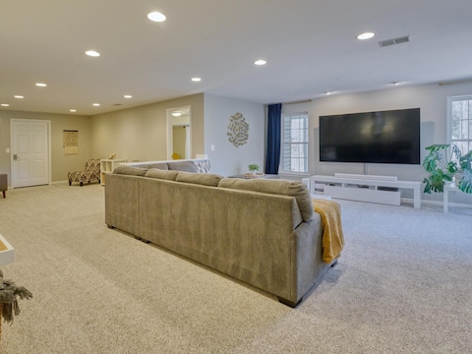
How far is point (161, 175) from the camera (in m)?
3.07
